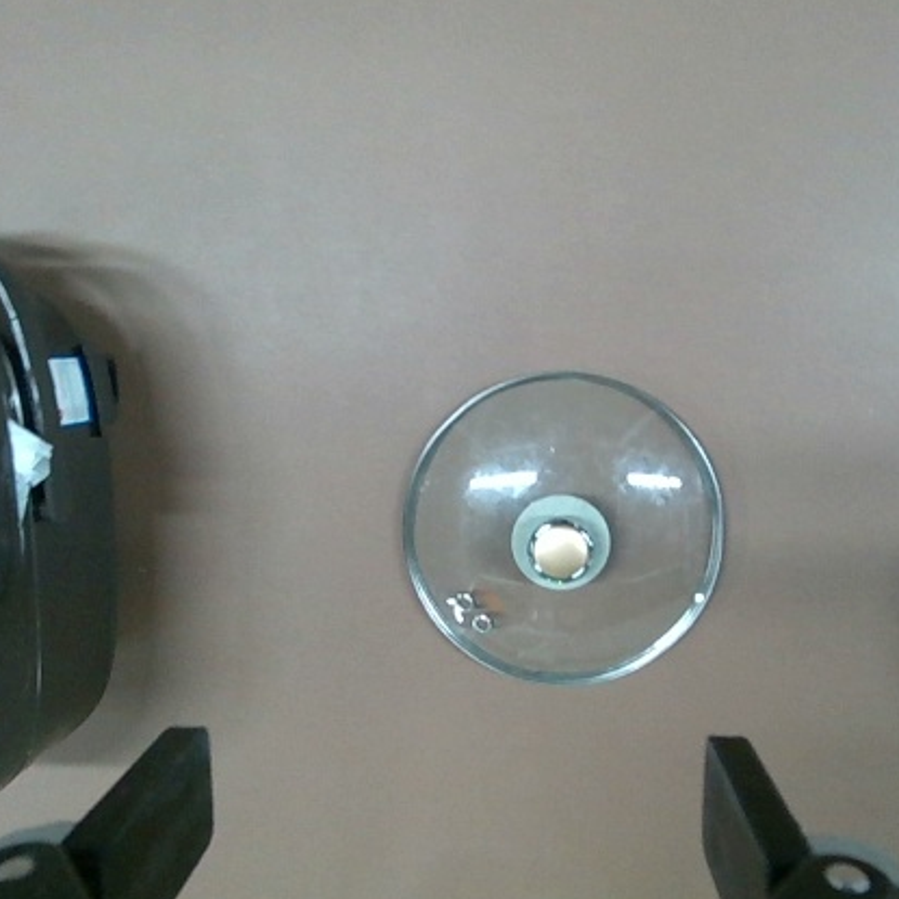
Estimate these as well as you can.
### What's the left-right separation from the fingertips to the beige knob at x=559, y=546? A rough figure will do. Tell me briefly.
43 millimetres right, more or less.

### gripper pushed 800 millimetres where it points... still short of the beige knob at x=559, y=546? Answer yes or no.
no

